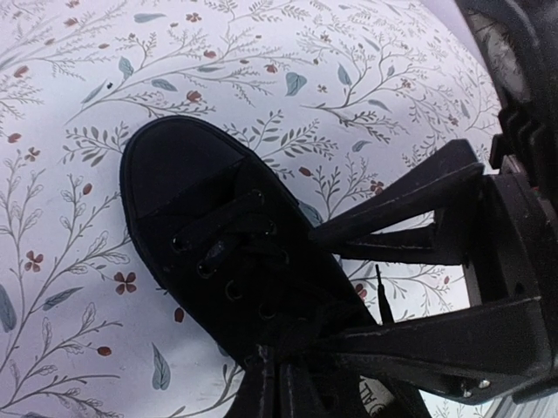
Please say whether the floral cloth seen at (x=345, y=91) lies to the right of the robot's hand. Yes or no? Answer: yes
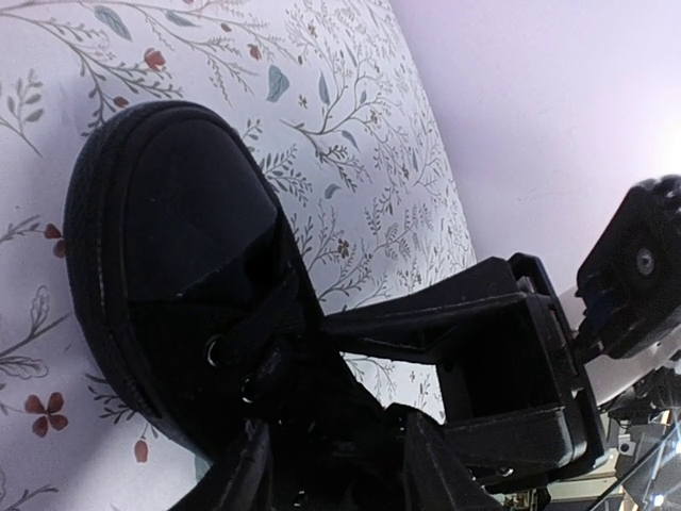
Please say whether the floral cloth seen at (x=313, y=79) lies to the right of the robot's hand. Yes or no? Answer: no
